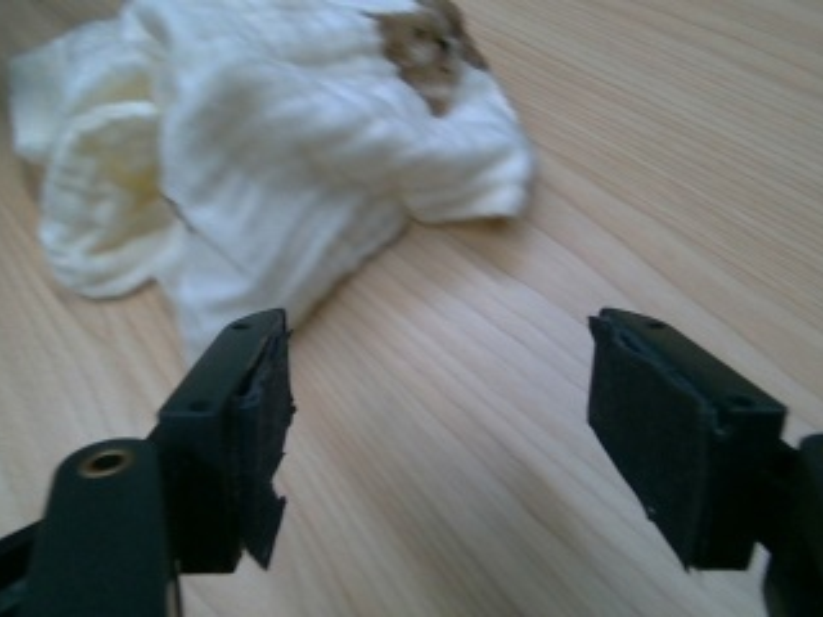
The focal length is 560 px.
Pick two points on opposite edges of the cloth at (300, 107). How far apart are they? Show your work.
Real size ≈ 13.9 cm
Edges: (40, 205), (474, 43)
Apparent size = sqrt((474 - 40)^2 + (205 - 43)^2) = 463 px
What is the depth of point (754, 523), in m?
0.07
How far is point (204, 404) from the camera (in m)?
0.07
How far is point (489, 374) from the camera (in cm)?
14.0
